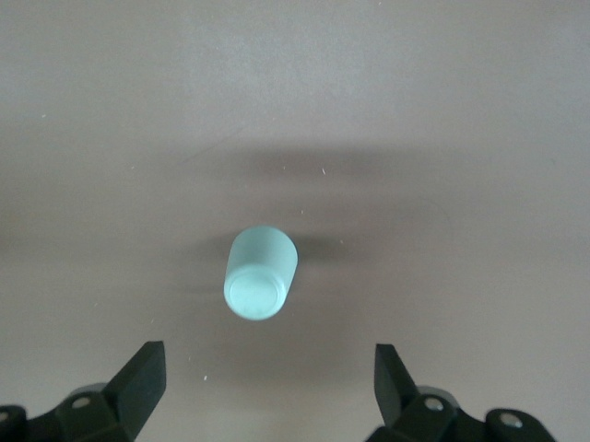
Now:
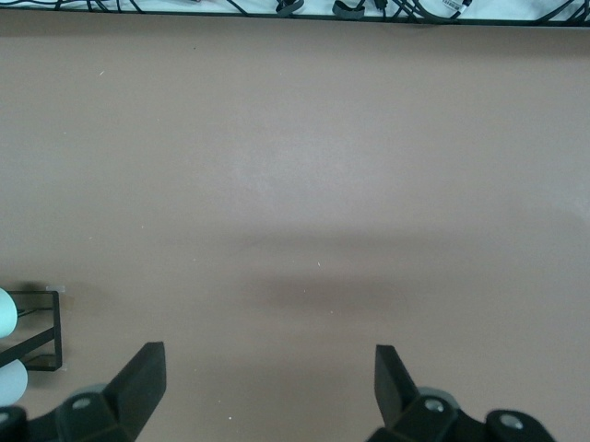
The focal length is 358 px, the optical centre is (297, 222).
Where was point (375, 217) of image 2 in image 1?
[413, 95]
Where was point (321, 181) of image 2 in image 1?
[327, 32]
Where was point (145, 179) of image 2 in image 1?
[30, 29]
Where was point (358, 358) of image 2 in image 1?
[375, 302]
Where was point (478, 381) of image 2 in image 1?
[536, 329]
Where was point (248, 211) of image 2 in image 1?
[209, 86]
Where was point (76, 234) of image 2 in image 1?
out of view
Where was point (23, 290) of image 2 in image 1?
out of view
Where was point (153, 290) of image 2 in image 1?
[76, 213]
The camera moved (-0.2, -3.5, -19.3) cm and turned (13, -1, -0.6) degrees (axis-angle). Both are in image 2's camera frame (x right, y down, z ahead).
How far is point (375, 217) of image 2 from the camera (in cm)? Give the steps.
Match in image 1: (413, 95)
Lens distortion: small
Without the rotation = (413, 95) rotated by (-13, 1, 0.6) degrees = (415, 182)
Shift in x = 415 - 375 = 40 px
Pixels from centre = 415 - 297 = 118 px
Depth = (focal length × move right - pixels from centre × move ahead) / shift = (358 × (-0.2) - 118 × (-19.3)) / 40 = (-71.6 - (-2277.4)) / 40 = 2205.8 / 40 = 55.1 cm
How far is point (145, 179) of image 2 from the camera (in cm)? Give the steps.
Match in image 1: (30, 29)
Lens distortion: small
Without the rotation = (30, 29) rotated by (-13, 1, 0.6) degrees = (64, 123)
Shift in x = 64 - 145 = -81 px
Pixels from centre = 64 - 297 = -233 px
Depth = (focal length × move right - pixels from centre × move ahead) / shift = (358 × (-0.2) - (-233) × (-19.3)) / (-81) = (-71.6 - 4496.9) / (-81) = -4568.5 / (-81) = 56.4 cm
